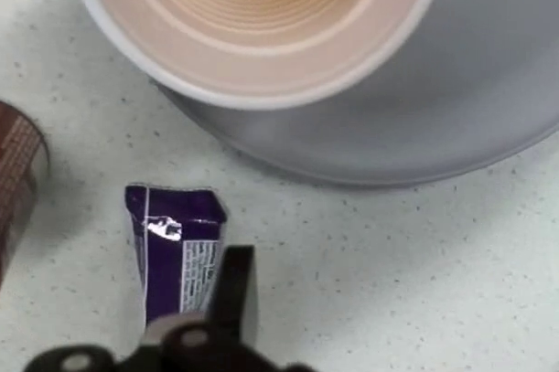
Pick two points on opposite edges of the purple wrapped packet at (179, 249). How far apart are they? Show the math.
Actual size ≈ 4.0 cm
Opposite edges: (136, 257), (222, 243)
Size in pixels = √((222 − 136)² + (257 − 243)²) = 87 px
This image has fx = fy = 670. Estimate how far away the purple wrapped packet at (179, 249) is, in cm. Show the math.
Depth = focal length × actual size ÷ size in pixels = 670 × 4.0 ÷ 87 = 30.8 cm
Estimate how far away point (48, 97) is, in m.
0.29
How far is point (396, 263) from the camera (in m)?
0.36
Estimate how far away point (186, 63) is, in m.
0.18
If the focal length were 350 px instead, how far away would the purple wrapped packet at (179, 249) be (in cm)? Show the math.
Depth = focal length × actual size ÷ size in pixels = 350 × 4.0 ÷ 87 = 16.1 cm
